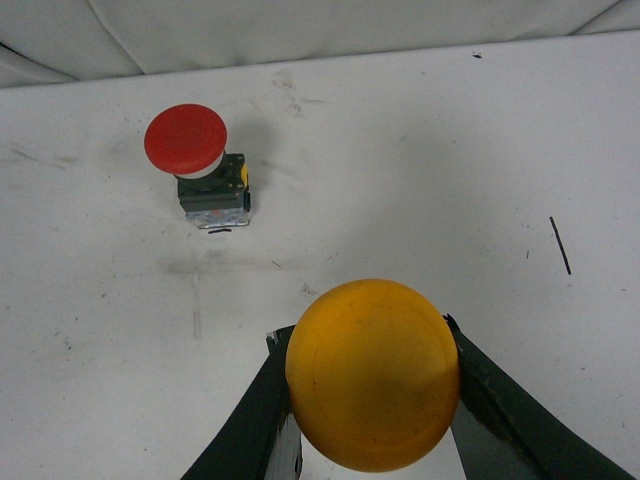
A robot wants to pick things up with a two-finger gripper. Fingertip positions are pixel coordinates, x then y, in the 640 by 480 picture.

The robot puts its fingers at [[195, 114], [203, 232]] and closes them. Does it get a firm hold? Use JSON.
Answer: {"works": true}

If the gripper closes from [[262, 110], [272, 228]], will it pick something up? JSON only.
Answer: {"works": false, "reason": "slips"}

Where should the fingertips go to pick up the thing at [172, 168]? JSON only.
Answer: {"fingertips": [[149, 171], [259, 166]]}

